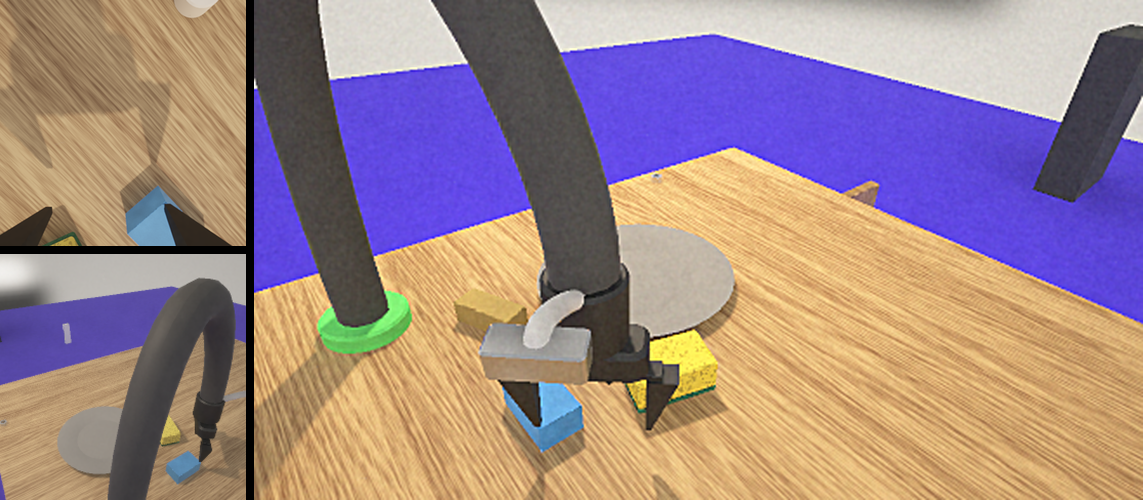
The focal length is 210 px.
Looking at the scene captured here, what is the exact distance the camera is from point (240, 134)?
0.202 m

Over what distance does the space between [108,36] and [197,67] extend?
85 mm

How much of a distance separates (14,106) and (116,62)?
0.101 m

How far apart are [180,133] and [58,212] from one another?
0.462 feet

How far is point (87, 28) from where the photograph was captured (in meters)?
0.183

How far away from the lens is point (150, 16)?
7.23 inches

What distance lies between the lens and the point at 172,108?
19.6 cm

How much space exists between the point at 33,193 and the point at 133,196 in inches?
3.84

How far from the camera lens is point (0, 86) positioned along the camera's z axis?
187 mm

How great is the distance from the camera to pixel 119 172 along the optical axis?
0.663 ft

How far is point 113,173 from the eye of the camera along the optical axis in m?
0.202

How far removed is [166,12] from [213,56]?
0.191 feet

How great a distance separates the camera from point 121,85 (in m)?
0.191

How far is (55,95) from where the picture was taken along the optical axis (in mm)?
190

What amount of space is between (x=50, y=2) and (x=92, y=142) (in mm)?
127

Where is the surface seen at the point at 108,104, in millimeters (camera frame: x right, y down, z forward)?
(-14, -17, 193)

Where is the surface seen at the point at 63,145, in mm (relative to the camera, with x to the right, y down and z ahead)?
(-56, 21, 196)

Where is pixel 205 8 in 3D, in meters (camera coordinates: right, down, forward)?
(0.065, -0.090, 0.165)

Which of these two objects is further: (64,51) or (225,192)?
(225,192)
